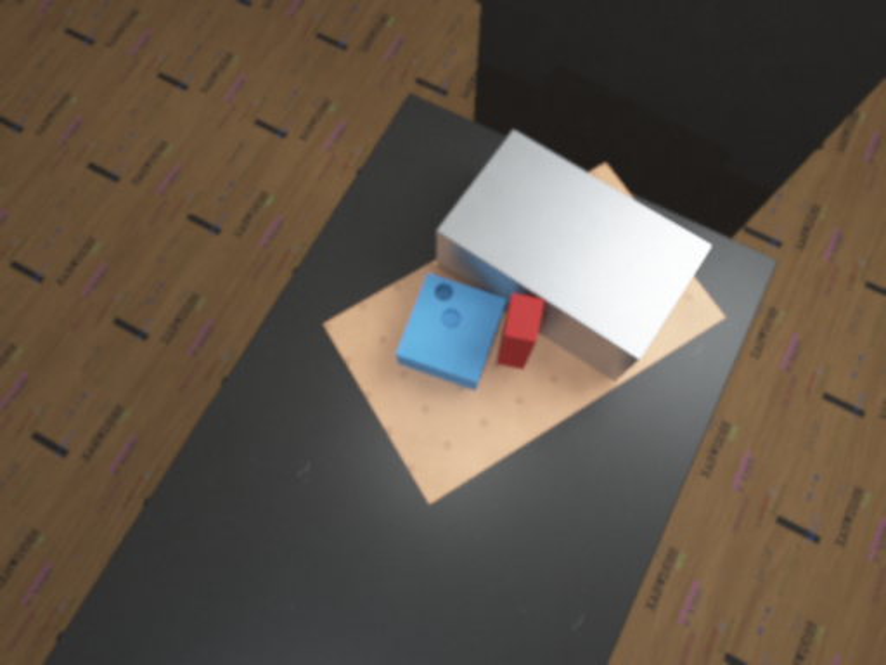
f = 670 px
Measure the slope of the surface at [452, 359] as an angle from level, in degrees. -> about 0 degrees
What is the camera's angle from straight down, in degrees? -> about 17 degrees
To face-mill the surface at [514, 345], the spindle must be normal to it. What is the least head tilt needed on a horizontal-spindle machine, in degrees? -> about 1 degree
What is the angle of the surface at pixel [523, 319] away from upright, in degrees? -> about 90 degrees
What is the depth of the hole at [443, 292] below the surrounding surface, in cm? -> about 2 cm
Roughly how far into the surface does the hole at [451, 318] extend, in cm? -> about 1 cm
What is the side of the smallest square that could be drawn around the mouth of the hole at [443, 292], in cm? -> about 2 cm
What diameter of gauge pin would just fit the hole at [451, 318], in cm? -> about 2 cm
